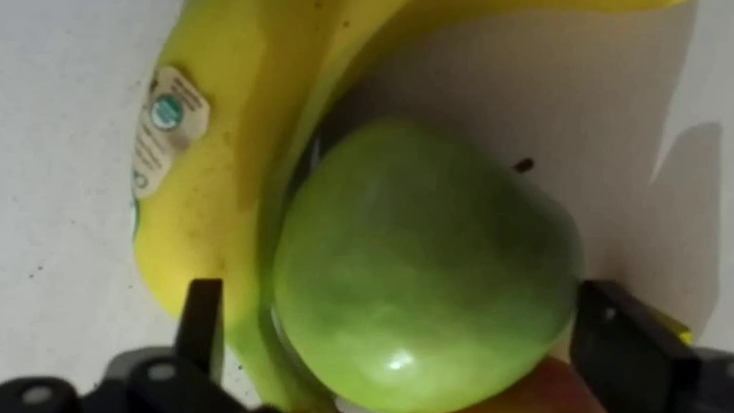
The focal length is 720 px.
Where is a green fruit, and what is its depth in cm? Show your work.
Pixel: (428, 261)
Endpoints: (301, 188), (535, 365)
Size in the image = √((535 − 301)² + (365 − 188)²) = 293 px
True size ≈ 6.7 cm
Distance = focal length × true size ÷ size in the image = 720 × 6.7 ÷ 293 = 16.5 cm
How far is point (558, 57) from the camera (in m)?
0.20
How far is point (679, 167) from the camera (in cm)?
21.9
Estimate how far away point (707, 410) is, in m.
0.10
